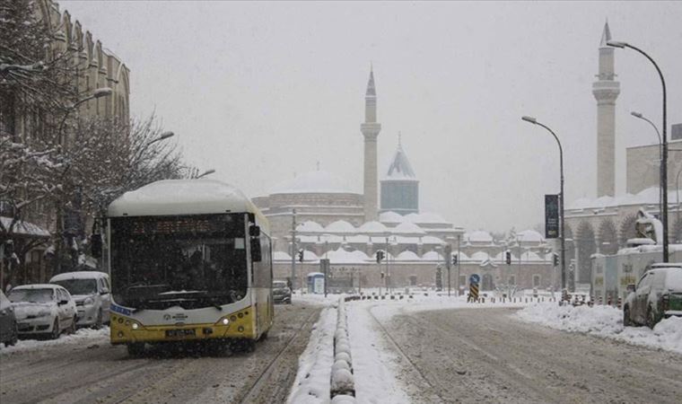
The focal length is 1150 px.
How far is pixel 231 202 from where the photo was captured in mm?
18922

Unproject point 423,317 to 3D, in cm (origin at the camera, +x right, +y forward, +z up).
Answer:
(279, 3928, -392)

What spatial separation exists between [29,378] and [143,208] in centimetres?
396

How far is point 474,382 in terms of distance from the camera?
1423 centimetres

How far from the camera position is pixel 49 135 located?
3838 centimetres

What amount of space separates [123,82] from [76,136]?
32940 millimetres

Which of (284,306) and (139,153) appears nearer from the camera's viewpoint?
(139,153)

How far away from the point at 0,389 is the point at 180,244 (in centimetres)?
503

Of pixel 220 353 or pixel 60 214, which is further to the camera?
pixel 60 214

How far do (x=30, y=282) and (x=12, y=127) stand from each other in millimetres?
17816

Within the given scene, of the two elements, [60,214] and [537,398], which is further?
[60,214]

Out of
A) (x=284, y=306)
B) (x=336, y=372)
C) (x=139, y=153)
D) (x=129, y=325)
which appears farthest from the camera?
(x=284, y=306)

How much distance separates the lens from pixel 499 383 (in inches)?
549

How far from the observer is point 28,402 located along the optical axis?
12.5 metres

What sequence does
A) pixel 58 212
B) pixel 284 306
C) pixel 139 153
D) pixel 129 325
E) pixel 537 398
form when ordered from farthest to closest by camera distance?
pixel 284 306 → pixel 139 153 → pixel 58 212 → pixel 129 325 → pixel 537 398

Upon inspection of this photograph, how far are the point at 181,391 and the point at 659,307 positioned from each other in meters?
14.5

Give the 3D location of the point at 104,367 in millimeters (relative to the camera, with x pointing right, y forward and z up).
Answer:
(-3553, 17344, -2488)

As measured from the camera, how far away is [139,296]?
18.5 m

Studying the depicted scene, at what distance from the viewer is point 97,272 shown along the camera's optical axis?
31141 mm

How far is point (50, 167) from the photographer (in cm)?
2855

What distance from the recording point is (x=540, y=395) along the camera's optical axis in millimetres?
12570

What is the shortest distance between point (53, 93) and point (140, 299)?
16.8 ft

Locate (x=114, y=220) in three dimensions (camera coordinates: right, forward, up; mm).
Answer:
(-3717, 18938, -302)
